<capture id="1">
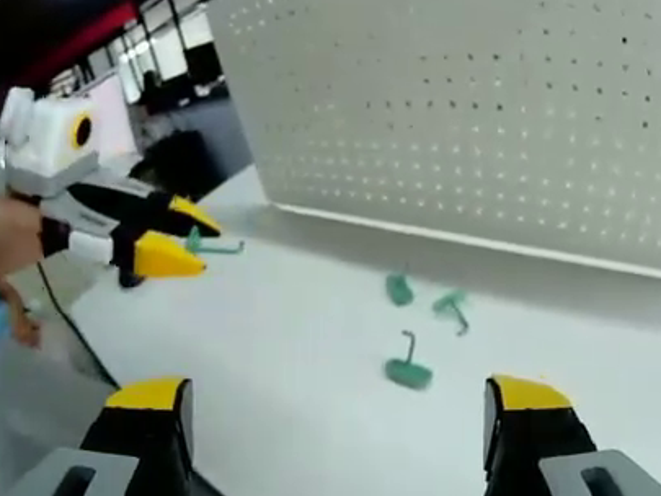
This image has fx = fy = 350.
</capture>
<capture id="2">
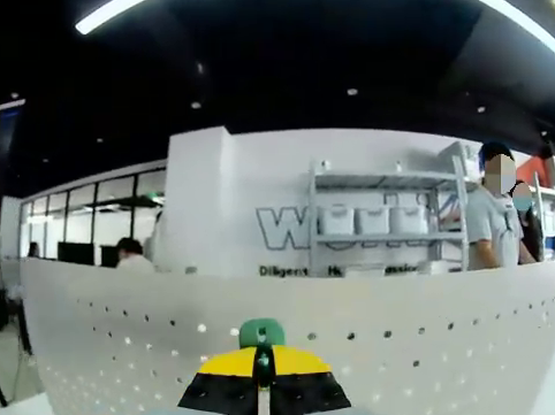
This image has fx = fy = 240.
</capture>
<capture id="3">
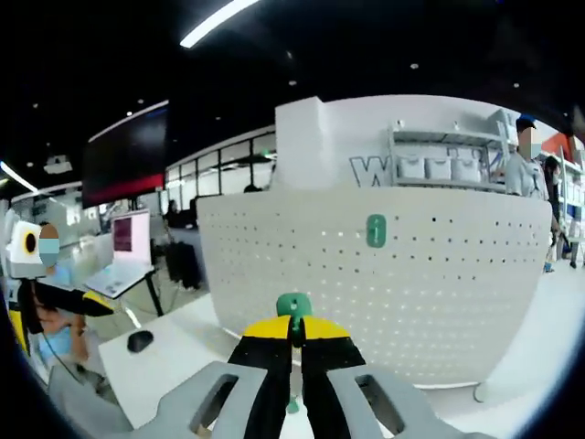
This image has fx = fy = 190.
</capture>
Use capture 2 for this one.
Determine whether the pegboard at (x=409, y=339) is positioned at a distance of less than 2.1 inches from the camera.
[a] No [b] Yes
[a] No
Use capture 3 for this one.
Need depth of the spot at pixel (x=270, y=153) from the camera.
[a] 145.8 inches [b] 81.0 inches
[a] 145.8 inches
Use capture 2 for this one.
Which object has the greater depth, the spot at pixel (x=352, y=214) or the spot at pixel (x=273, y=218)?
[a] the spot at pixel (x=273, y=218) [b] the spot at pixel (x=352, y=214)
[a] the spot at pixel (x=273, y=218)
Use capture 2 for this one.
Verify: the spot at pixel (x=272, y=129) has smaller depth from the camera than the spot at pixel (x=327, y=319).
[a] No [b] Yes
[a] No
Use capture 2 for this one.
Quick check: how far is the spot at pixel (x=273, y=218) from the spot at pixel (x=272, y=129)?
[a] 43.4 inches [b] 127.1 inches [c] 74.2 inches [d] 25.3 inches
[a] 43.4 inches
